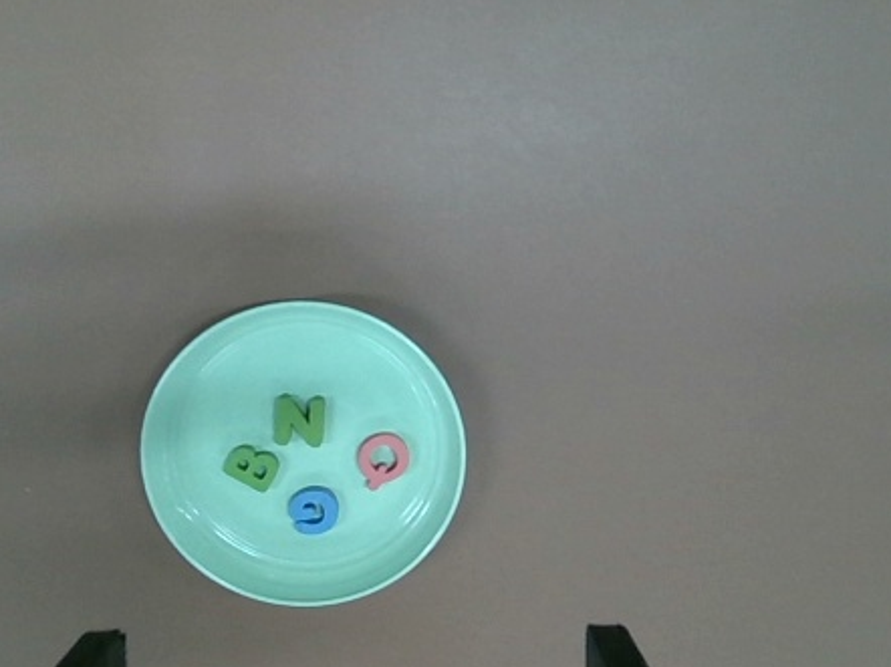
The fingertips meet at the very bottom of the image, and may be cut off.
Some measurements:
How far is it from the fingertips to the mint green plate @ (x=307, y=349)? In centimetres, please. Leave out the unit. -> 33.1
